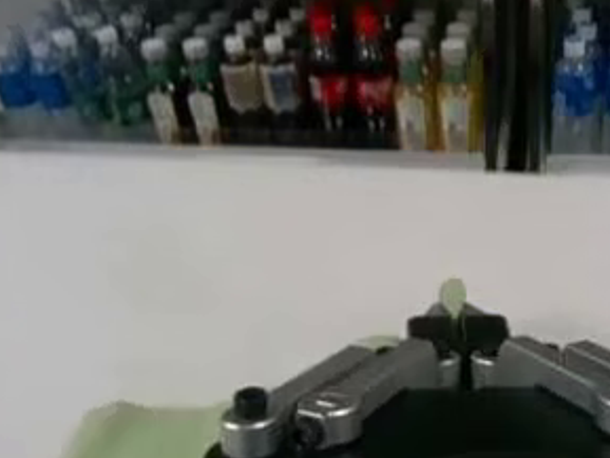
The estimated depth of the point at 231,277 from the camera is 30 cm.
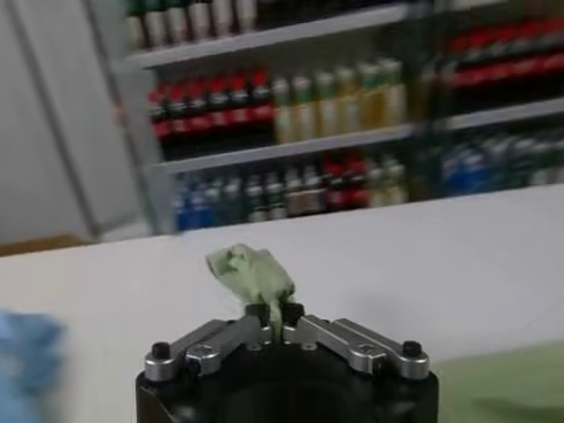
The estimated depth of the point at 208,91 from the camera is 127 cm.
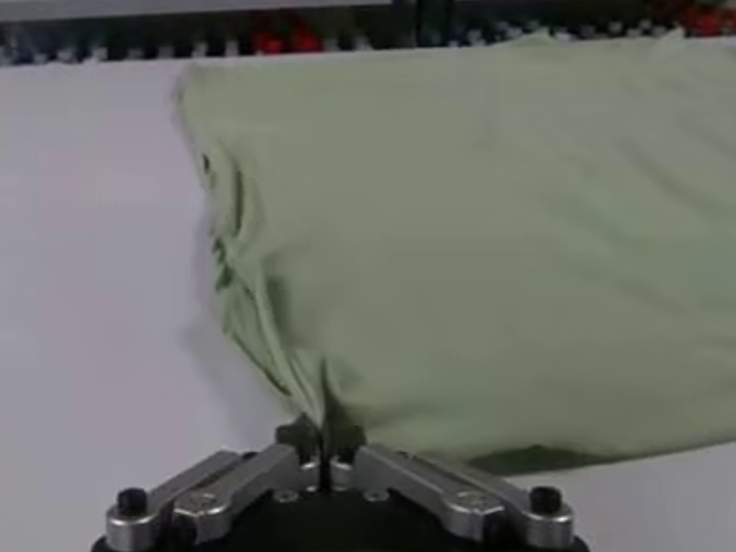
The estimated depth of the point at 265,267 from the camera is 32 cm.
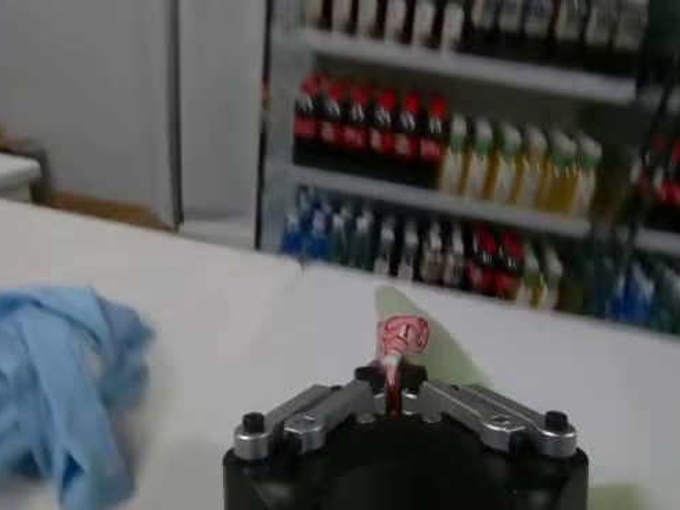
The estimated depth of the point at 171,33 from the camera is 189 cm.
